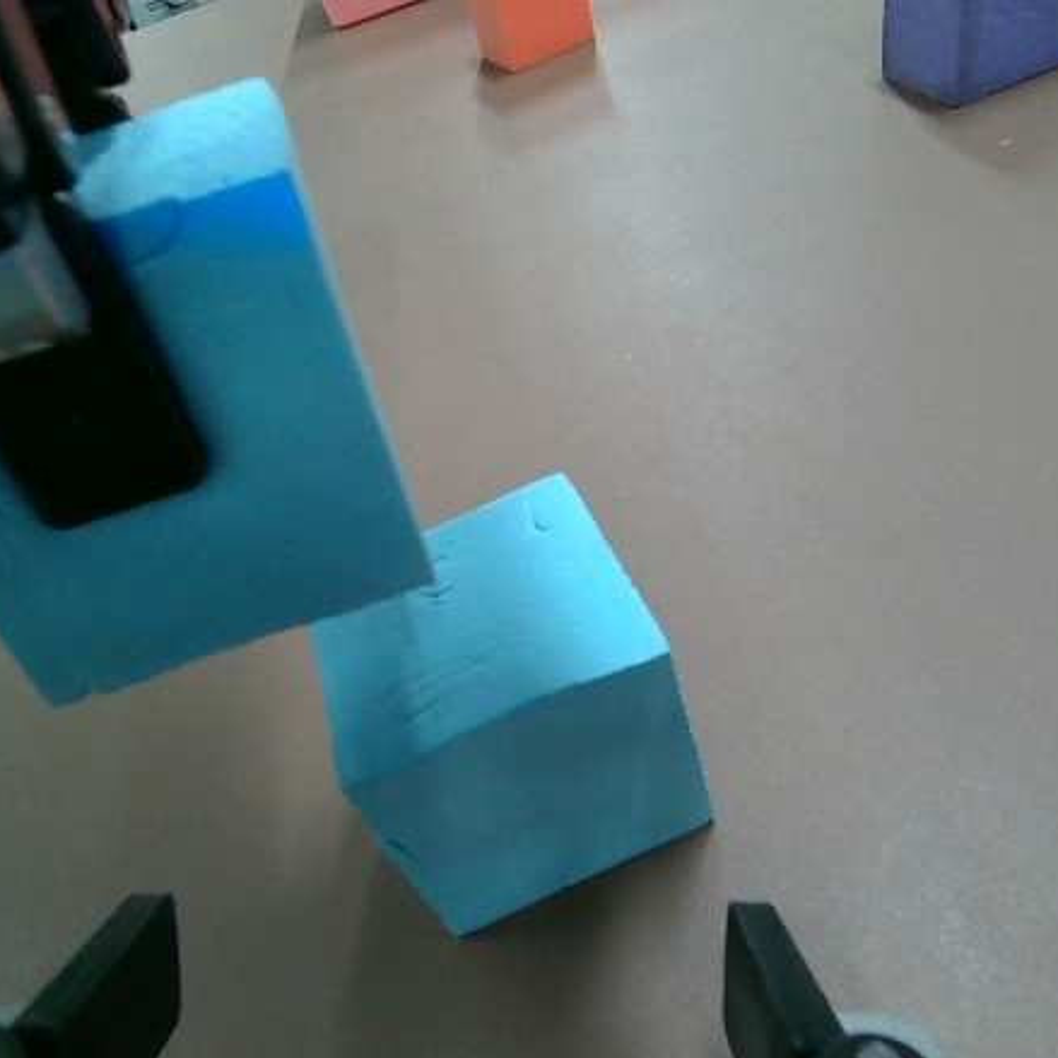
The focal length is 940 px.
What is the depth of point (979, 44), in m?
0.379
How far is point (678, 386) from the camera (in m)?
0.320
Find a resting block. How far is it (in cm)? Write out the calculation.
Pixel: (516, 700)
Edges: (341, 782), (663, 634)
Span in the image = sqrt((663 - 341)^2 + (782 - 634)^2) = 354 px
Real span: about 6.3 cm
Distance = focal length * real span / span in the image = 940 * 6.3 / 354 = 16.7 cm
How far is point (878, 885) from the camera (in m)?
0.188
